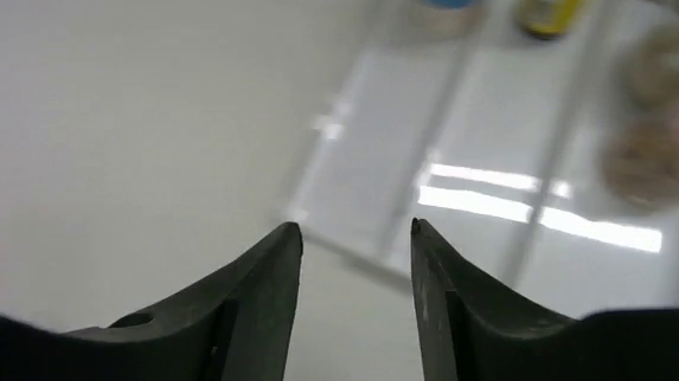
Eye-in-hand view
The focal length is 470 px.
From the end effector fingertips to the white divided tray at [449, 131] it is 7.8 inches.
